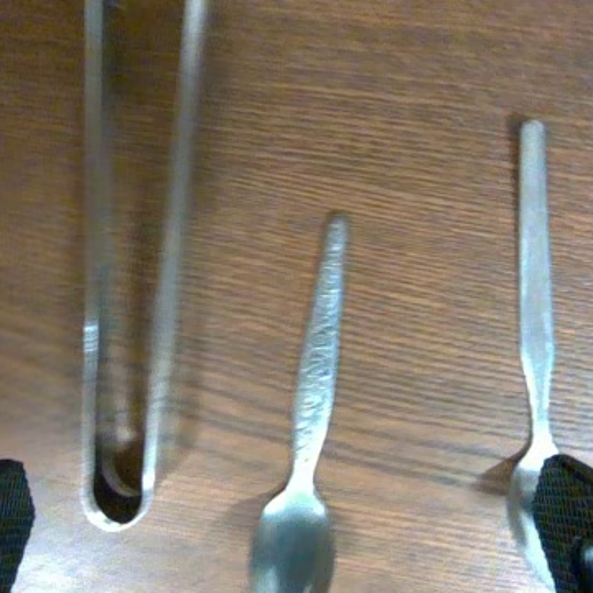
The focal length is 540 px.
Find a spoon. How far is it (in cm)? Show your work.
Location: (536, 262)
Opposite edges: (529, 563), (540, 123)
Size in the image = sqrt((540 - 529)**2 + (563 - 123)**2) = 440 px
Physical size ~ 14.1 cm
Distance = focal length * physical size / size in the image = 540 * 14.1 / 440 = 17.3 cm
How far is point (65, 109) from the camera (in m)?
0.168
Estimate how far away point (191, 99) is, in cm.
16.4
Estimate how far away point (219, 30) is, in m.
0.160
